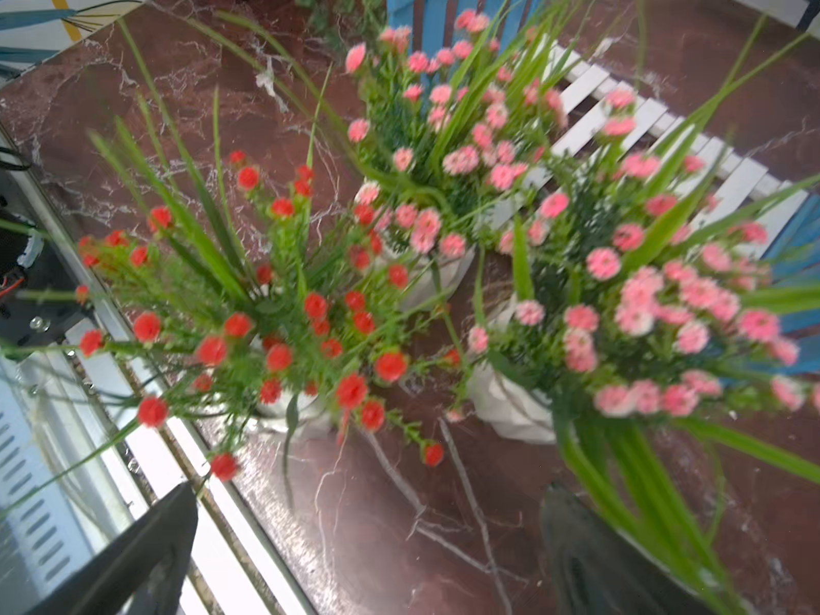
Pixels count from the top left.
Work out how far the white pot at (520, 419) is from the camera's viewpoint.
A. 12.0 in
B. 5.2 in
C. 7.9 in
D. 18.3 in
C
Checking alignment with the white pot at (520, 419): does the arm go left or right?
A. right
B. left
A
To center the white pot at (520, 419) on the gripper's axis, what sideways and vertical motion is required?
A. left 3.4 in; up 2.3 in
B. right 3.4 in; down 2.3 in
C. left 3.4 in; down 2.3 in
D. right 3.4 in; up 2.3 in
B
